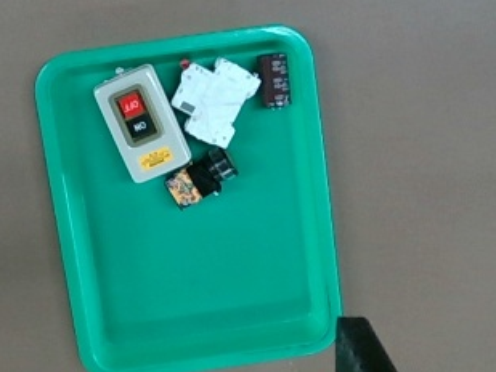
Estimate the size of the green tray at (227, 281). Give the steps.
Actual span ≈ 32.9 cm
Opposite edges: (169, 38), (216, 367)
Span in pixels = √((216 − 169)² + (367 − 38)²) = 332 px
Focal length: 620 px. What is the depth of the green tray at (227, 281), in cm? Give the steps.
Distance from the camera = focal length × actual span ÷ span in pixels = 620 × 32.9 ÷ 332 = 61.4 cm
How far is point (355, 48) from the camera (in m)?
0.614
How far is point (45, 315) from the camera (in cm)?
63.3
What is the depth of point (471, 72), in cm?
62.2
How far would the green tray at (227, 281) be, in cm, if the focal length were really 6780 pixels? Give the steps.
Distance from the camera = focal length × actual span ÷ span in pixels = 6780 × 32.9 ÷ 332 = 671.9 cm
